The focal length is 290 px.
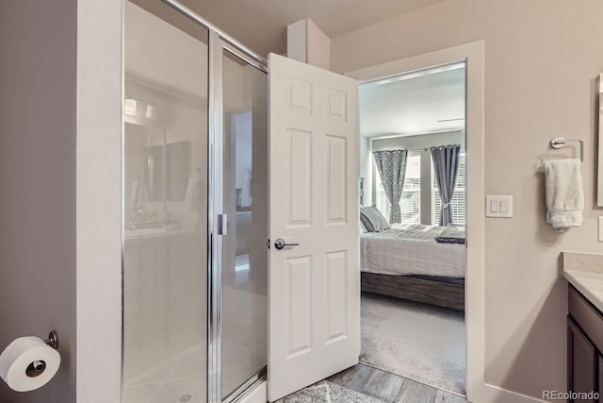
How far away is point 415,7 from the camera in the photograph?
1833 mm

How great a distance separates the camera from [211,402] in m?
1.48

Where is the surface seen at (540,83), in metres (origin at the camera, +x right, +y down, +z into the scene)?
(1.29, -0.64, 1.56)

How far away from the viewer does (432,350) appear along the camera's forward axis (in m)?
2.28

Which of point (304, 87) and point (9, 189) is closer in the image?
point (9, 189)

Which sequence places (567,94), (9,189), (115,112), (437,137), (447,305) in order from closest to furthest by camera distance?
(115,112) < (9,189) < (567,94) < (447,305) < (437,137)

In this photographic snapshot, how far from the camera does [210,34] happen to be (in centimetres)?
152

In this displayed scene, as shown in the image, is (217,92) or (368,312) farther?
(368,312)

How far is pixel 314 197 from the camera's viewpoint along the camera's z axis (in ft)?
6.00

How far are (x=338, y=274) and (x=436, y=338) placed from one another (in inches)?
49.9

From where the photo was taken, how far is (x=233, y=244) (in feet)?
5.93

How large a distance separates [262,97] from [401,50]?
3.21 feet

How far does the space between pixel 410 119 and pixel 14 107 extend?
199 inches

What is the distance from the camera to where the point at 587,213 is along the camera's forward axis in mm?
1464

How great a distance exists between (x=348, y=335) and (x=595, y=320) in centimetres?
129

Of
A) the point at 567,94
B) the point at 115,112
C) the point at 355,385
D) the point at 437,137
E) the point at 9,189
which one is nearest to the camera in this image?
the point at 115,112

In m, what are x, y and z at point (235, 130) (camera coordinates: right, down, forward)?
(-0.41, -0.44, 1.78)

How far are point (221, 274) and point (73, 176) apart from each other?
3.39 feet

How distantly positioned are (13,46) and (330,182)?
1561 millimetres

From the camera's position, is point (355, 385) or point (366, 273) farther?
point (366, 273)

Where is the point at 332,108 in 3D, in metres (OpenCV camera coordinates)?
(0.21, -0.62, 1.93)

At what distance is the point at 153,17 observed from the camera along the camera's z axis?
4.84ft

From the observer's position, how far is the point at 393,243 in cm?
339
